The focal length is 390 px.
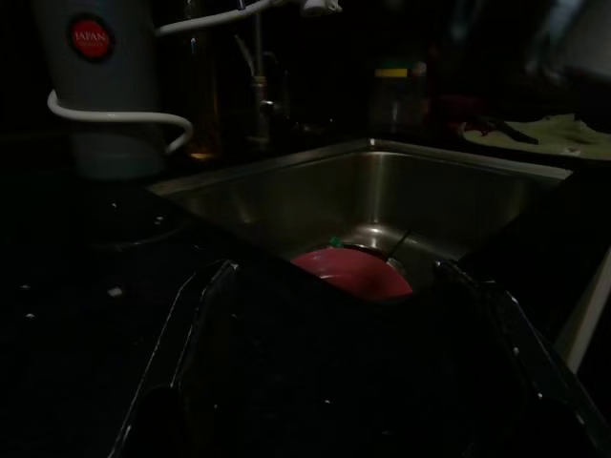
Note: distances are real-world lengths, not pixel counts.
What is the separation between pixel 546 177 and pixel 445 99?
334 mm

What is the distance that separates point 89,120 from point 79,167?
2.69 inches

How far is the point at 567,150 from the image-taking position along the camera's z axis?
0.637m

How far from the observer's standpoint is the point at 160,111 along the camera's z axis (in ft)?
1.607

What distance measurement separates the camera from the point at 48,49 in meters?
0.422

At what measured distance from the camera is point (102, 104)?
0.440m

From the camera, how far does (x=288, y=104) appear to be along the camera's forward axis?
665 mm

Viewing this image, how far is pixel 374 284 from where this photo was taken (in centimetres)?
51.0

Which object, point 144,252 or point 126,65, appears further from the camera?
point 126,65

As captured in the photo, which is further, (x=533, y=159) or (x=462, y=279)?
(x=533, y=159)

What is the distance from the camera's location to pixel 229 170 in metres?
0.561

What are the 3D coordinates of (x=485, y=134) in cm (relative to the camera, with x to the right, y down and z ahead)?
(33.8, -17.0, 74.8)

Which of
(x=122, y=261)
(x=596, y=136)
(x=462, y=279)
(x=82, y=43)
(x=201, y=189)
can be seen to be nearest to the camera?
(x=462, y=279)

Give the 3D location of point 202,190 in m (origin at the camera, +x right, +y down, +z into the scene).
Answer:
(-0.142, -0.043, 0.519)

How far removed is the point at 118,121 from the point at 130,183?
7.4 cm

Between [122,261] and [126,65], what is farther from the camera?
[126,65]

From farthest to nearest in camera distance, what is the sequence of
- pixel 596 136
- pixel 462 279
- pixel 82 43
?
pixel 596 136 → pixel 82 43 → pixel 462 279

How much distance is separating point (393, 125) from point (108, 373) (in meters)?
0.809

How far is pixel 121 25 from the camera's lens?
0.422m

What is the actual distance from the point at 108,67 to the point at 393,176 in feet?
1.657

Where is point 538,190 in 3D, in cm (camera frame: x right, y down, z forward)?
(35.1, -4.9, 59.3)

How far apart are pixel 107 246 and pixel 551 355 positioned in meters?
0.320

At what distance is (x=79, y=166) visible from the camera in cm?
47.2
